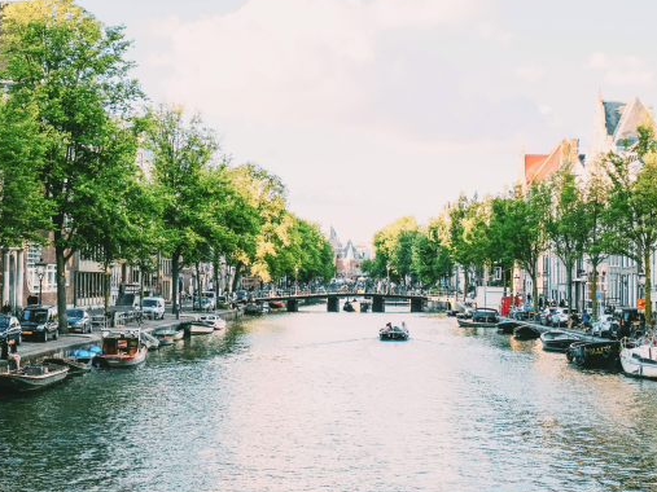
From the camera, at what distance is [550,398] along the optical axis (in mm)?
47099

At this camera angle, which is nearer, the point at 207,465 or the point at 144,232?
the point at 207,465

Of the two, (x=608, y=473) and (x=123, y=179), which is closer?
(x=608, y=473)

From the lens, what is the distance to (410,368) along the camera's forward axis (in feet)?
203

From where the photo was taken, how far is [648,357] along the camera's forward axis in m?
56.3

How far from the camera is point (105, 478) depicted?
27460 millimetres

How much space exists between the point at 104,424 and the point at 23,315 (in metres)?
30.5

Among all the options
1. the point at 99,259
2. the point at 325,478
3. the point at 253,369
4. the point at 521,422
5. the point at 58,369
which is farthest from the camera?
the point at 99,259

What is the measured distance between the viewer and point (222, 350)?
72437 millimetres

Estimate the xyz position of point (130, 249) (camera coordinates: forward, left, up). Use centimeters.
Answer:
(7116, 1389, -22)

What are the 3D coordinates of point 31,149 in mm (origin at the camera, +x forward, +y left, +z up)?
(54336, 15877, 5169)

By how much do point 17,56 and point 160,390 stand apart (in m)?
26.0

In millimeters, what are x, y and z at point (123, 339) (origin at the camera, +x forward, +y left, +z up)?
(58694, 11819, -5419)

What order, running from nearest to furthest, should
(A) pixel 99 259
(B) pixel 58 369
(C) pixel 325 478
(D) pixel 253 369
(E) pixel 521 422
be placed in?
(C) pixel 325 478 < (E) pixel 521 422 < (B) pixel 58 369 < (D) pixel 253 369 < (A) pixel 99 259

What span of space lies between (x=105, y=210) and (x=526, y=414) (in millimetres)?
32068

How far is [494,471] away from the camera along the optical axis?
95.9 feet

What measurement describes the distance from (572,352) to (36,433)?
42886mm

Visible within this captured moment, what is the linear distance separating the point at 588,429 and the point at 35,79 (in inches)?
1615

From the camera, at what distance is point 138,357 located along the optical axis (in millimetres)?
58699

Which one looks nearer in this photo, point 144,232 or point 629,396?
point 629,396

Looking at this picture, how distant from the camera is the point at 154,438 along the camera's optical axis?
3413 cm

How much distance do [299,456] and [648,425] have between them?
14.7 meters

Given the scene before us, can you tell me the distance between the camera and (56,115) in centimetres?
6138
